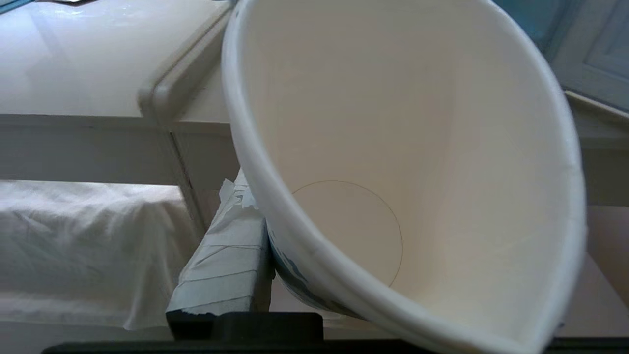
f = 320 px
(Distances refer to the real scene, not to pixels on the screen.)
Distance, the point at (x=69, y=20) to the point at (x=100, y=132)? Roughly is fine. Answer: They're about 0.38 m apart.
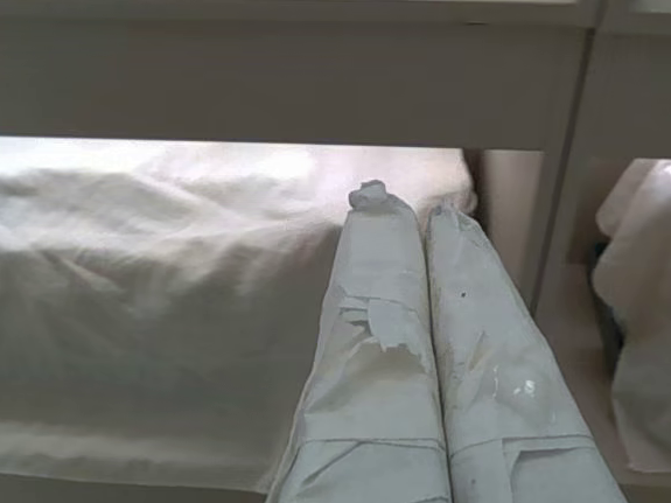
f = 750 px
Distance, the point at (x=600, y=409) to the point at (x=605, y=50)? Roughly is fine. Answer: They're about 0.48 m apart.
